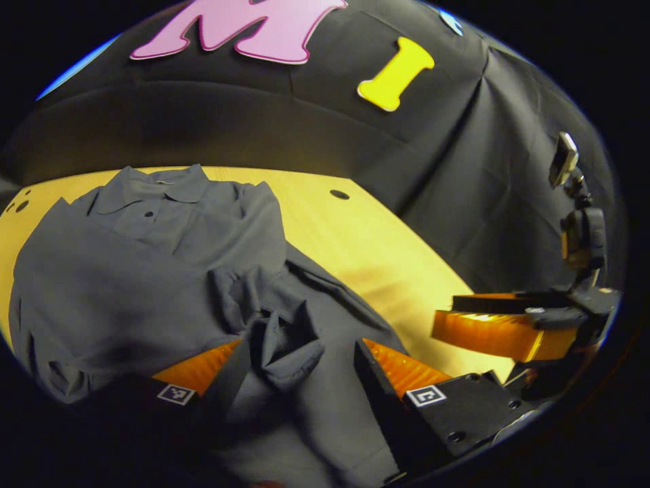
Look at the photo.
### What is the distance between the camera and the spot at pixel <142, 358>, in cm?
11.5 cm.

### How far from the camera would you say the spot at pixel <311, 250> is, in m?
The camera is 0.350 m from the spot at pixel <311, 250>.

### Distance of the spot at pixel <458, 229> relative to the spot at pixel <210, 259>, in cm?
approx 78.5 cm

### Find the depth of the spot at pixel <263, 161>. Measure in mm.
I'd say 519 mm.

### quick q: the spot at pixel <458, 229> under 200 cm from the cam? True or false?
true

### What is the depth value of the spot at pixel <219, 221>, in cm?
About 29.4 cm.

